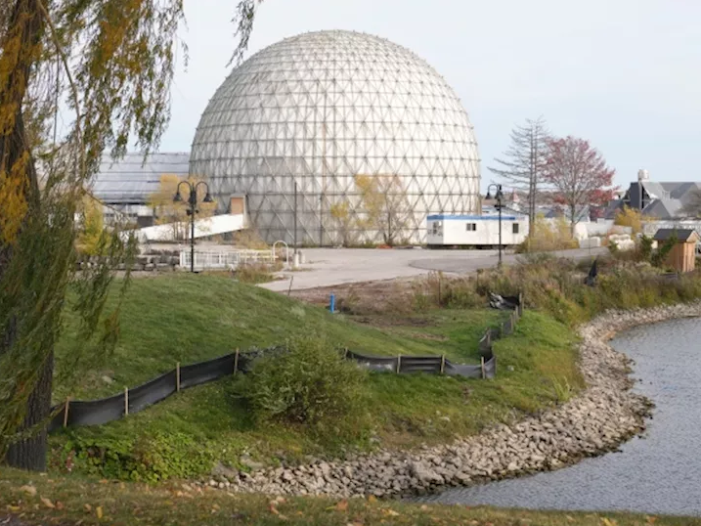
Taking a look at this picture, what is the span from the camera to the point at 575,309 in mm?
42241

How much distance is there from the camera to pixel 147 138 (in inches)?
440

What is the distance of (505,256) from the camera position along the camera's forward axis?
60.4 metres

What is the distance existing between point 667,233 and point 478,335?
2705 cm

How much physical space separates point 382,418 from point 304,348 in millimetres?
2521

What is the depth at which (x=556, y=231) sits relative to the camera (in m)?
73.7

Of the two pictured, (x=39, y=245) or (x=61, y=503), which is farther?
(x=39, y=245)

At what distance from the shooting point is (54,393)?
1880 centimetres

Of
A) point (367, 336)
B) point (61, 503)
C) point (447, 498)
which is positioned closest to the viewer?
point (61, 503)

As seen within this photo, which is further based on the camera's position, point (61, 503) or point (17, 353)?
point (17, 353)

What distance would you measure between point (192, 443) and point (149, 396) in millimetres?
1364

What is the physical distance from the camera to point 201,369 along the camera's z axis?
68.6 ft

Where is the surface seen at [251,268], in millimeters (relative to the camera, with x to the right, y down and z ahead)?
(-3796, 208, 44181)

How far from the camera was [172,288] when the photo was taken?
28422 millimetres

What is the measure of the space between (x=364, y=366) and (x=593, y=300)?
939 inches

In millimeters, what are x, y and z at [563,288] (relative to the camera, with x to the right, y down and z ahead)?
(8060, 987, 44124)

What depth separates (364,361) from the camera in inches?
954

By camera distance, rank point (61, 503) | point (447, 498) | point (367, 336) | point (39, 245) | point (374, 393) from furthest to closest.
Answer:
point (367, 336)
point (374, 393)
point (447, 498)
point (39, 245)
point (61, 503)

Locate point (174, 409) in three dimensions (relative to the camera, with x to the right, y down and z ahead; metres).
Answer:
(-2.99, 2.48, 19.44)

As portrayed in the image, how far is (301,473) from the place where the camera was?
62.4 feet

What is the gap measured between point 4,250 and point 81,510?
132 inches

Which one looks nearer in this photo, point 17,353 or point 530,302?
point 17,353

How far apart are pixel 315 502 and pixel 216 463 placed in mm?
9040
